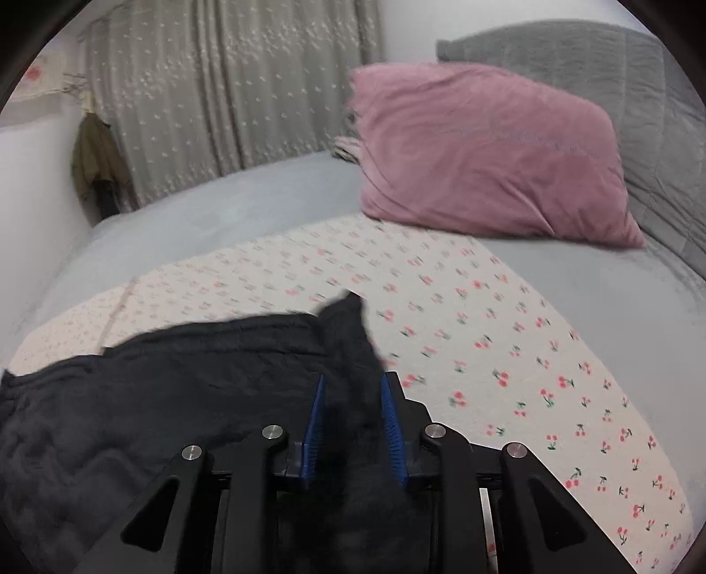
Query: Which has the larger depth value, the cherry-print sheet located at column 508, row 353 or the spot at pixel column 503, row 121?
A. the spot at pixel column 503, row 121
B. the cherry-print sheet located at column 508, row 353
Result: A
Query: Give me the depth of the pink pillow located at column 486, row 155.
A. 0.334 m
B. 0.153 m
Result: A
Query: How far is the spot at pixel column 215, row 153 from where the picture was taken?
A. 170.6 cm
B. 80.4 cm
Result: A
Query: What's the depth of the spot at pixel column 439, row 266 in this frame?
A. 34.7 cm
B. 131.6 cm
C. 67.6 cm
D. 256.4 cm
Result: A
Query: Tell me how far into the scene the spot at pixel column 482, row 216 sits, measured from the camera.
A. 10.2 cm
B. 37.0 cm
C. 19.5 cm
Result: B
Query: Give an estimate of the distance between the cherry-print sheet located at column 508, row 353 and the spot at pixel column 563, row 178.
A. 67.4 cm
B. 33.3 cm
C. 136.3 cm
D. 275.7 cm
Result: B
